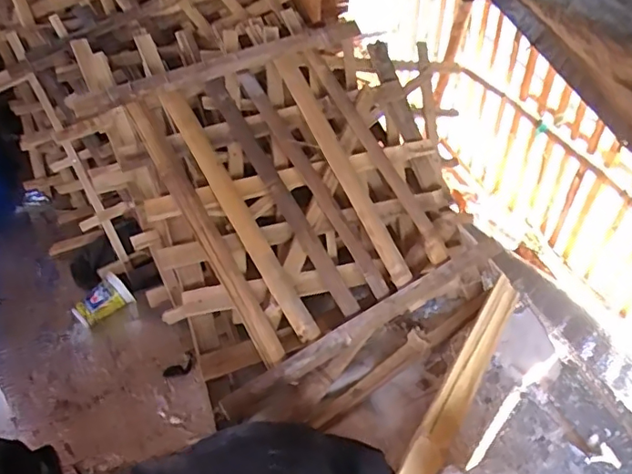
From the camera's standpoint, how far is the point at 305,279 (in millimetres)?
885

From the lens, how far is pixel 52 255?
994mm

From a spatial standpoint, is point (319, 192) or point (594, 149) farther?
point (594, 149)

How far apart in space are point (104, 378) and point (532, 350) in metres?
0.689

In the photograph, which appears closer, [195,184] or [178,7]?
[195,184]

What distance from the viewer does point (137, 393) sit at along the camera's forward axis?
33.47 inches

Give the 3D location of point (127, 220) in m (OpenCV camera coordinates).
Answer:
(-0.360, -0.032, 1.050)

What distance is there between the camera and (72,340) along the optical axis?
0.887 m

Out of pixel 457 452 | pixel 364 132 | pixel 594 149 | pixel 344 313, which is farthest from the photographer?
pixel 594 149

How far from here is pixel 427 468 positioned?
2.467ft

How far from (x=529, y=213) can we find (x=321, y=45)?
51.49 inches

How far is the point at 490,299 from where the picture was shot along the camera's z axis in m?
0.936

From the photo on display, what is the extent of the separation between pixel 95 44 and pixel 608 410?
1109 mm

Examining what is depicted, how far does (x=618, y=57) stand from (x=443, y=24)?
3.930 feet

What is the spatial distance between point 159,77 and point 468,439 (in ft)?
2.419

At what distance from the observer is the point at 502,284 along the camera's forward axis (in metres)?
0.953

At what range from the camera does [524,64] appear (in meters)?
1.874

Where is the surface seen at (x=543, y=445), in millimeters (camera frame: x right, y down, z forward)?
(333, 305, 804)

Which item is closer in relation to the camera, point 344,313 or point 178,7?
point 344,313

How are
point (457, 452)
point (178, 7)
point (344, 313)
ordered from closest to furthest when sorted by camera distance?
point (457, 452) < point (344, 313) < point (178, 7)

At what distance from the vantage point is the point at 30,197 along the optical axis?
1098 mm

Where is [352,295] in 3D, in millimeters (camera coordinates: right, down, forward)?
(60, 95, 889)

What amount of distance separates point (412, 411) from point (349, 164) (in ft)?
1.392
